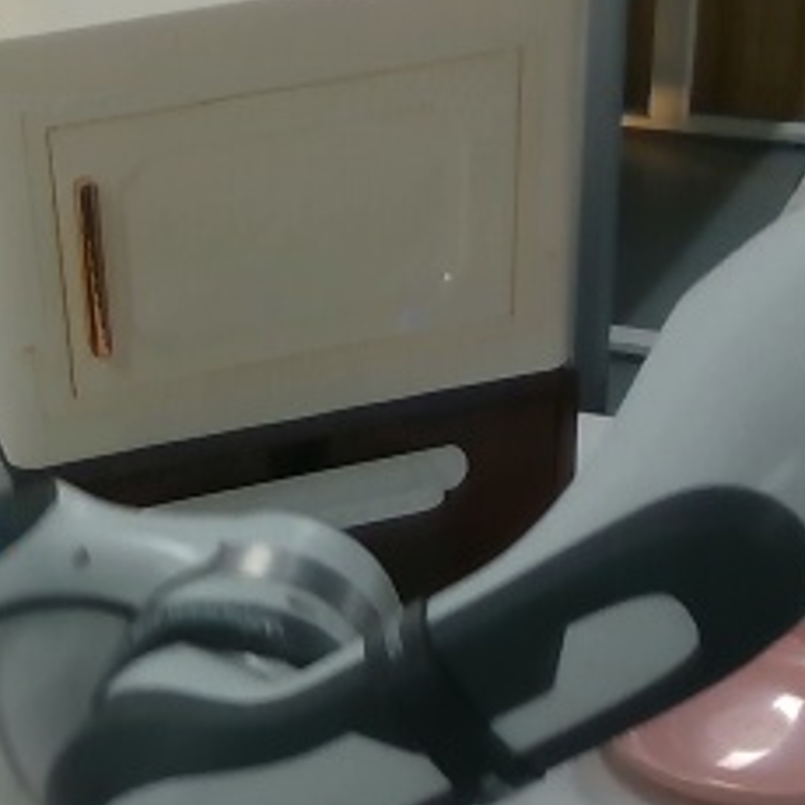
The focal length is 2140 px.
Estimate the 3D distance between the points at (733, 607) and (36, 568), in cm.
24.9
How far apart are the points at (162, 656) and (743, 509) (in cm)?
19.8
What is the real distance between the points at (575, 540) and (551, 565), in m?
0.010
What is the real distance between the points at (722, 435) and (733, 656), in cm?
6.4
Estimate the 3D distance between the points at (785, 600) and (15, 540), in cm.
26.8
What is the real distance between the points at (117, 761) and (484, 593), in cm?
12.8
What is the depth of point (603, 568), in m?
0.607
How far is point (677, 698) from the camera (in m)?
0.625
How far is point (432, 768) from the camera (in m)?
0.644
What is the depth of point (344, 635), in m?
0.728
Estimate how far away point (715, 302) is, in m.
0.629
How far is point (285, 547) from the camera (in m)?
0.750
